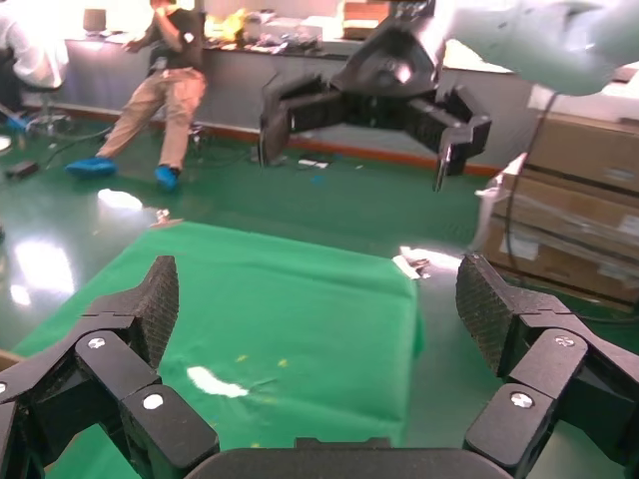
> From where the camera stands, is the spot at (x=609, y=330) or the spot at (x=246, y=32) closer?
The spot at (x=609, y=330)
> How much distance separates the camera from the spot at (x=337, y=58) (feet)? A rough figure will do.
Approximately 9 ft
> What's the distance from my viewpoint to the spot at (x=102, y=251) (feet)? A rough figure will do.
Approximately 7 ft
> What's the 3D distance the spot at (x=246, y=32) to the spot at (x=609, y=330) (feet)? A rough figure will do.
Approximately 9 ft
